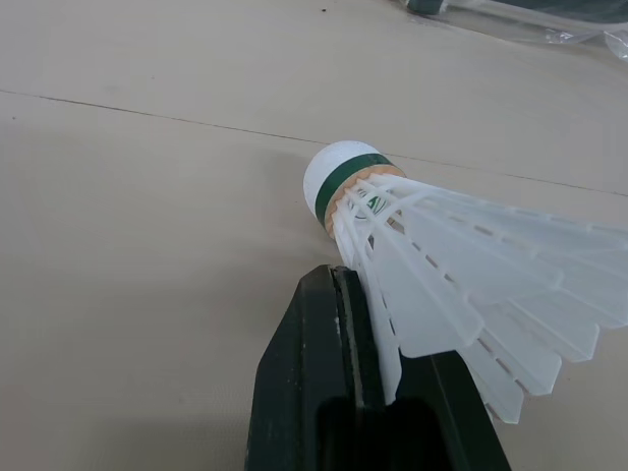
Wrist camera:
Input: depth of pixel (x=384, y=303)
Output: The camera sees pixel (x=384, y=303) at a depth of 7.1 cm.
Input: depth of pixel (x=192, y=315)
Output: The camera sees pixel (x=192, y=315) at a depth of 9.0 cm.
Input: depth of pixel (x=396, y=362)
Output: The camera sees pixel (x=396, y=362) at a depth of 6.2 cm.
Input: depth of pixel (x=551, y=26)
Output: The camera sees pixel (x=551, y=26) at a depth of 24.8 cm.
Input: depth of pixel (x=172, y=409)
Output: The camera sees pixel (x=172, y=409) at a depth of 7.5 cm.
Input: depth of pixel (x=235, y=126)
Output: The camera sees pixel (x=235, y=126) at a depth of 14.0 cm.
